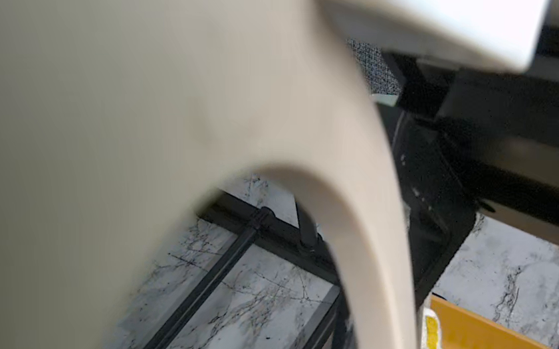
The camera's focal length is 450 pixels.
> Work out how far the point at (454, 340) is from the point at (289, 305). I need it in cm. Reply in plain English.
The Euclidean distance from the point at (454, 340) to the point at (289, 305) measures 20.4 cm.
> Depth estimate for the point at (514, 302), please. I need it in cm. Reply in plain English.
In this image, the depth of the point at (514, 302) is roughly 50.1 cm.
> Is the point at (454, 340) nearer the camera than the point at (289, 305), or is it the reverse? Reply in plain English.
Between the point at (454, 340) and the point at (289, 305), the one closer to the camera is the point at (454, 340).
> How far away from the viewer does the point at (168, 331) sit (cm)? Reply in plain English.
The estimated depth of the point at (168, 331) from the camera is 51.6 cm.
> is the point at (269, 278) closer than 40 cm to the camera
no
